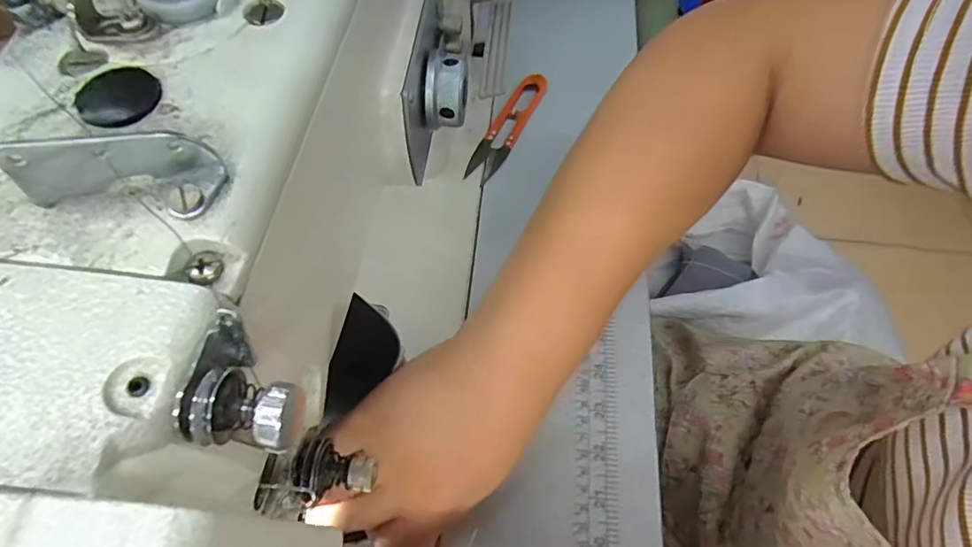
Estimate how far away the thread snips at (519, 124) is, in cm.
43.6
